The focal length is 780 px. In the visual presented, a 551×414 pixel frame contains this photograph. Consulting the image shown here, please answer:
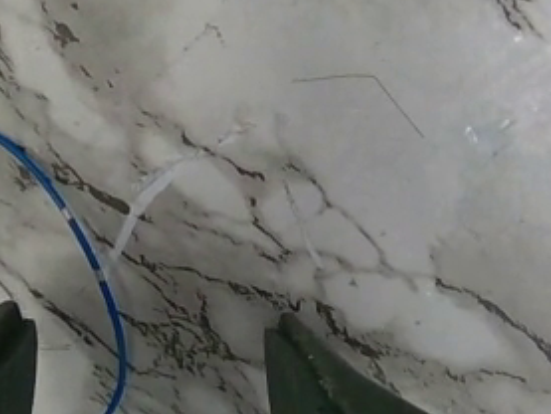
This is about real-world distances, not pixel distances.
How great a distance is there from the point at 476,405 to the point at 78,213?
0.085 metres

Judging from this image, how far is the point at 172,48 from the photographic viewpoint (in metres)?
0.137

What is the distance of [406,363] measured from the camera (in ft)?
0.500

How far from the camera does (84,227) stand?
0.489 feet

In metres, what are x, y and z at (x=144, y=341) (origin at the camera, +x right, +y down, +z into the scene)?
(-0.027, 0.027, 0.156)

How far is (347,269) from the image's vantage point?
14.7 cm

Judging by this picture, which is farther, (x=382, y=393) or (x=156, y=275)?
(x=156, y=275)

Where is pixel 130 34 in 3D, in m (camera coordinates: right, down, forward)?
(-0.026, -0.030, 0.137)

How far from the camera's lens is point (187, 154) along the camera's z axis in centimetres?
14.3

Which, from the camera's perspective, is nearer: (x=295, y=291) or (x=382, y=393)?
(x=382, y=393)

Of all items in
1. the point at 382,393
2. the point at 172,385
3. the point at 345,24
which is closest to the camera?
the point at 382,393

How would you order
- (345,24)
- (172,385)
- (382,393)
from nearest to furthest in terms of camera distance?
(382,393), (345,24), (172,385)

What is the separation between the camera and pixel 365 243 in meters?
0.145

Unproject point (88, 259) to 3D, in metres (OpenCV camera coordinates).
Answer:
(-0.037, 0.010, 0.151)

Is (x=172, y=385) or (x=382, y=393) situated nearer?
(x=382, y=393)

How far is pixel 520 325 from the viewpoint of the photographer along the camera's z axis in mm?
148

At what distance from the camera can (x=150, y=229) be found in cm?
14.8

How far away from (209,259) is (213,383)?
0.089 ft

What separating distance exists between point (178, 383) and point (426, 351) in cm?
5.0

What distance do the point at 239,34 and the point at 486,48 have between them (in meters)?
0.041

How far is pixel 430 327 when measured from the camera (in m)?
0.150

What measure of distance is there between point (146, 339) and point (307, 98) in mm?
58
